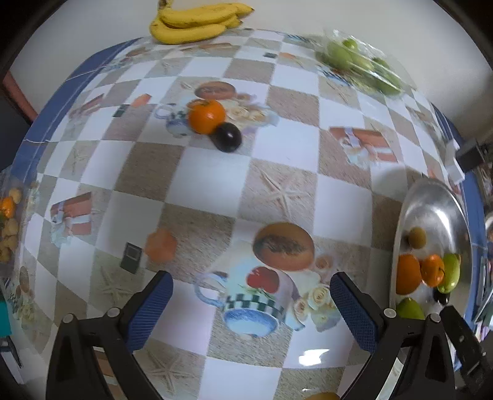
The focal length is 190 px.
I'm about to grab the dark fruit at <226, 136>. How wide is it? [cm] Approx. 2.6 cm
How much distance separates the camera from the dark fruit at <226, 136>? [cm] Approx. 15.4 cm
